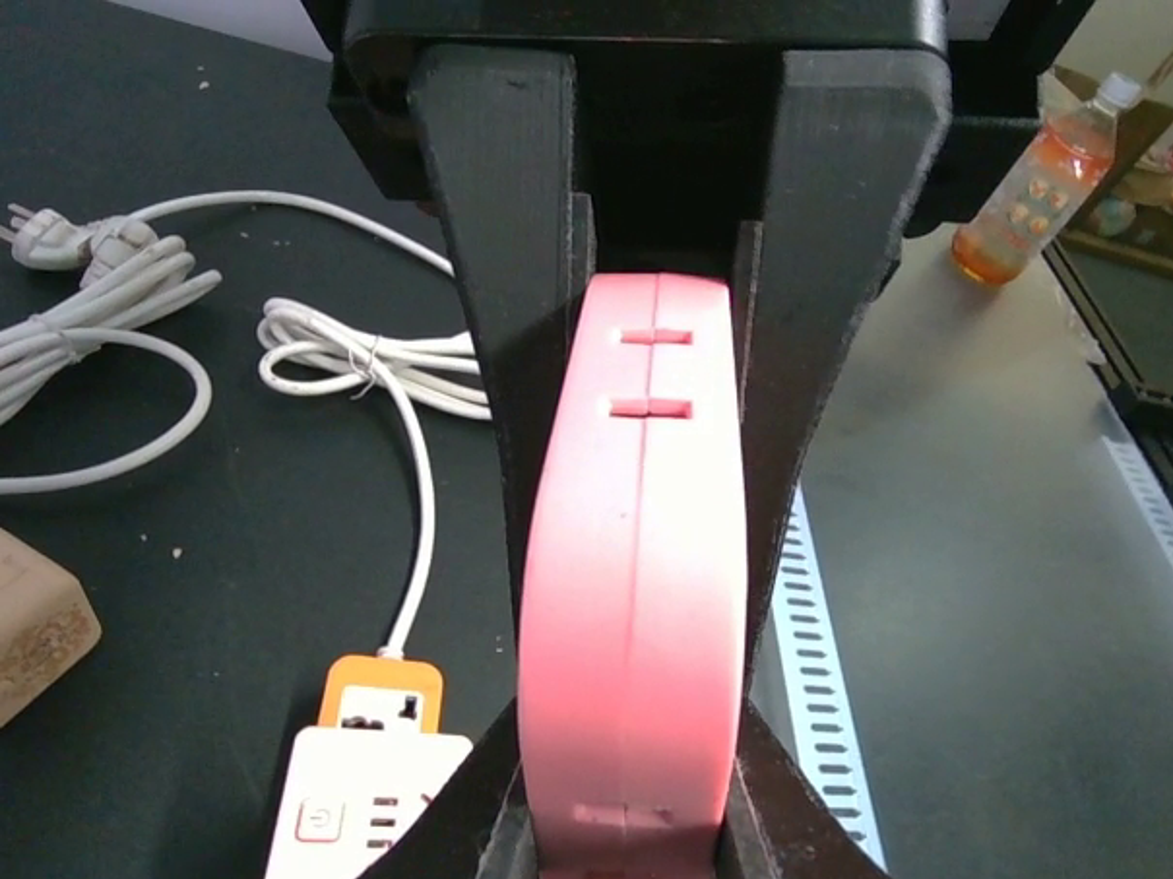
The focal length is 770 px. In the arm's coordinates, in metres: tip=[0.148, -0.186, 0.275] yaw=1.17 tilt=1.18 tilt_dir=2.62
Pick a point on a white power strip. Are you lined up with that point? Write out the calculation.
White power strip: at (363, 784)
Spot straight below the gripper: (628, 734)
Offset right in the picture ≈ -0.038 m
Offset up in the picture ≈ 0.045 m (measured in the arm's xy plane; from this camera angle, the point appears below the landing spot)
Picture right, in the arm's axes = (cos(yaw), sin(yaw)) = (cos(1.17), sin(1.17)) = (0.390, 0.921)
Picture up, in the arm's axes = (-sin(yaw), cos(yaw)) = (-0.921, 0.390)
Move = offset right · picture right + offset up · picture up = -0.038 · (0.390, 0.921) + 0.045 · (-0.921, 0.390) = (-0.056, -0.017) m
Target = tip + move = (0.148, -0.186) + (-0.056, -0.017) = (0.092, -0.203) m
Distance to move = √((-0.056)² + (-0.017)²) = 0.059 m
Lined up (within 0.02 m)? 0.059 ≥ 0.02, so no
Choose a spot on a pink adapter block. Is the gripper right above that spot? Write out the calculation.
Pink adapter block: at (631, 654)
Spot straight below the gripper: (628, 734)
Offset right in the picture ≈ -0.010 m
Offset up in the picture ≈ -0.007 m (measured in the arm's xy plane; from this camera angle, the point appears above the landing spot)
Picture right, in the arm's axes = (cos(yaw), sin(yaw)) = (cos(1.17), sin(1.17)) = (0.390, 0.921)
Picture up, in the arm's axes = (-sin(yaw), cos(yaw)) = (-0.921, 0.390)
Move = offset right · picture right + offset up · picture up = -0.010 · (0.390, 0.921) + (-0.007) · (-0.921, 0.390) = (0.003, -0.012) m
Target = tip + move = (0.148, -0.186) + (0.003, -0.012) = (0.151, -0.198) m
Distance to move = √(0.003² + (-0.012)²) = 0.012 m
Lined up (within 0.02 m)? 0.012 < 0.02, so yes
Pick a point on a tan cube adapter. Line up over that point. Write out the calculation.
Tan cube adapter: at (49, 625)
Spot straight below the gripper: (628, 734)
Offset right in the picture ≈ -0.168 m
Offset up in the picture ≈ 0.104 m
Picture right, in the arm's axes = (cos(yaw), sin(yaw)) = (cos(1.17), sin(1.17)) = (0.390, 0.921)
Picture up, in the arm's axes = (-sin(yaw), cos(yaw)) = (-0.921, 0.390)
Move = offset right · picture right + offset up · picture up = -0.168 · (0.390, 0.921) + 0.104 · (-0.921, 0.390) = (-0.161, -0.114) m
Target = tip + move = (0.148, -0.186) + (-0.161, -0.114) = (-0.013, -0.300) m
Distance to move = √((-0.161)² + (-0.114)²) = 0.197 m
Lined up already (within 0.02 m)? 0.197 ≥ 0.02, so no
